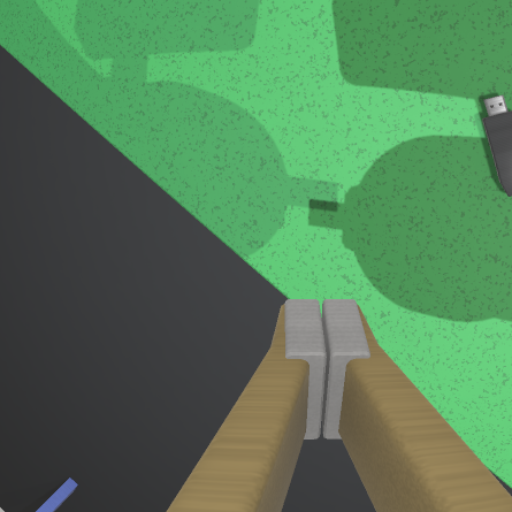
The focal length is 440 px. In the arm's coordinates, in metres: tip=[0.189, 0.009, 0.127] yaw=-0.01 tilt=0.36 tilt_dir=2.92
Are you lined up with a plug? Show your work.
Plug: at (507, 147)
Where the gripper would land: (375, 238)
Offset right in the picture ≈ 0.051 m
Offset up in the picture ≈ 0.046 m
Picture right, in the arm's axes = (cos(yaw), sin(yaw)) = (cos(-0.01), sin(-0.01)) = (1.000, -0.010)
Picture up, in the arm's axes = (-sin(yaw), cos(yaw)) = (0.010, 1.000)
Move = offset right · picture right + offset up · picture up = 0.051 · (1.000, -0.010) + 0.046 · (0.010, 1.000) = (0.051, 0.045) m
New position = tip + move = (0.189, 0.009) + (0.051, 0.045) = (0.240, 0.054) m
Length of the move = √(0.051² + 0.045²) = 0.068 m
Lined up (within 0.02 m)? 0.068 ≥ 0.02, so no
